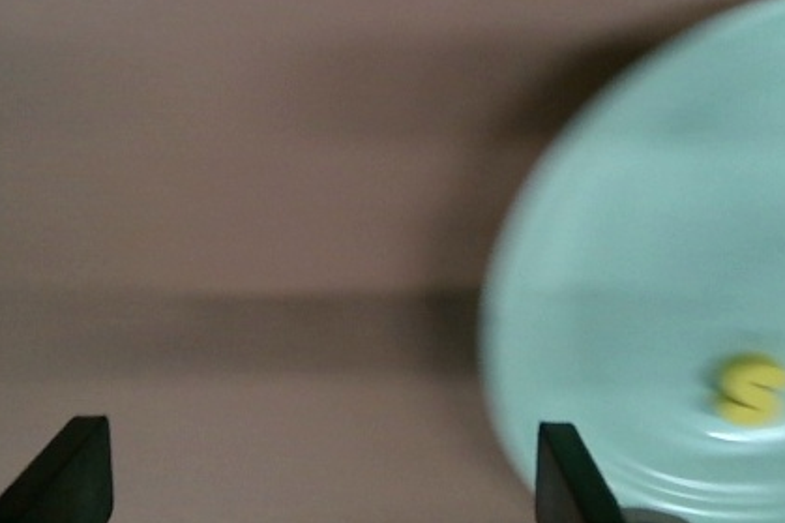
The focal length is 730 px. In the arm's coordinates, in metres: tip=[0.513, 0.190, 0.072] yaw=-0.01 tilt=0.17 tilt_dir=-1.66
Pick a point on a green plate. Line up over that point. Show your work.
Green plate: at (761, 194)
Going straight down, the gripper lands at: (345, 288)
Gap right in the picture ≈ 0.128 m
Gap up in the picture ≈ 0.034 m
Picture right, in the arm's axes = (cos(yaw), sin(yaw)) = (cos(-0.01), sin(-0.01)) = (1.000, -0.010)
Picture up, in the arm's axes = (-sin(yaw), cos(yaw)) = (0.010, 1.000)
Move = gap right × picture right + gap up × picture up = 0.128 × (1.000, -0.010) + 0.034 × (0.010, 1.000) = (0.128, 0.033) m
New position = tip + move = (0.513, 0.190) + (0.128, 0.033) = (0.641, 0.223) m
Length of the move = √(0.128² + 0.033²) = 0.132 m
Lined up before the move (within 0.02 m)? 0.132 ≥ 0.02, so no
